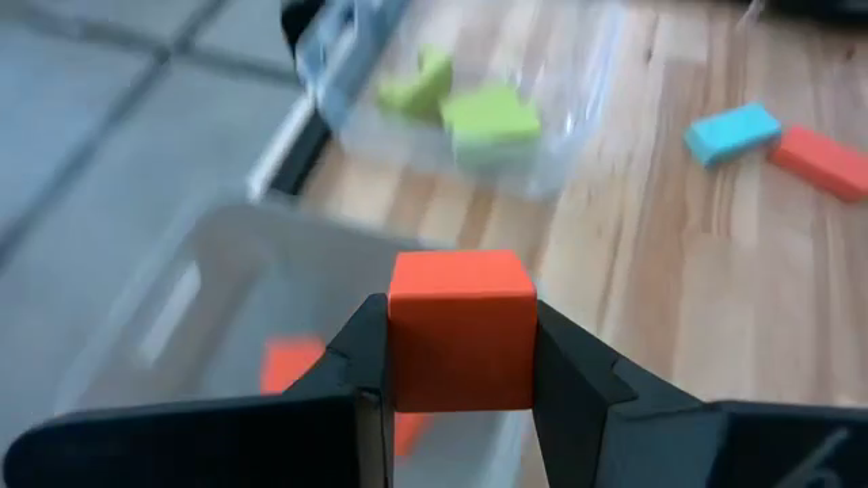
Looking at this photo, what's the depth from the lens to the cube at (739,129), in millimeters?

319 millimeters from the camera.

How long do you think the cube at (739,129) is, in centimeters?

6.3 centimeters, roughly.

